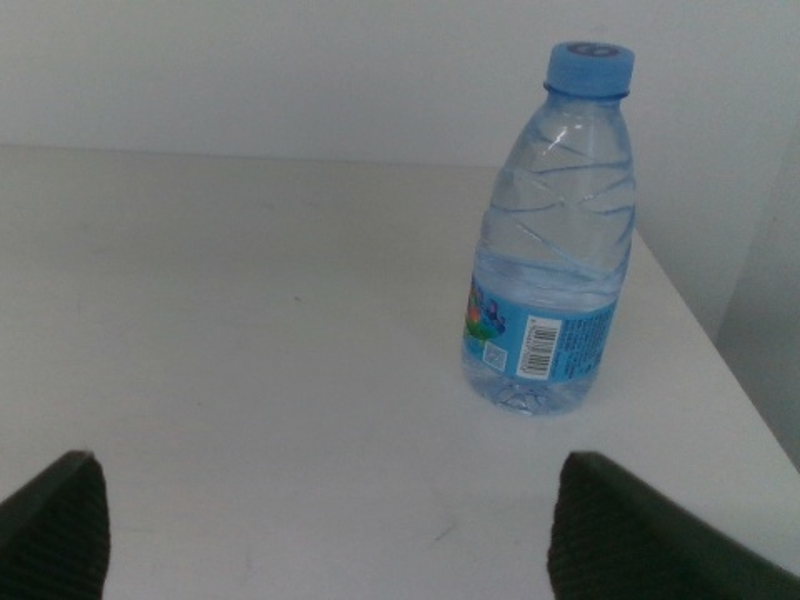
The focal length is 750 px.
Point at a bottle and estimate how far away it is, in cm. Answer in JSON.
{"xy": [559, 217], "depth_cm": 31.4}
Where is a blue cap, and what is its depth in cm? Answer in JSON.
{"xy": [589, 72], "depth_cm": 28.9}
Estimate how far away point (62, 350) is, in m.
0.399
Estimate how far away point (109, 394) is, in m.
0.370
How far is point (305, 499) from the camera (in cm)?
31.7
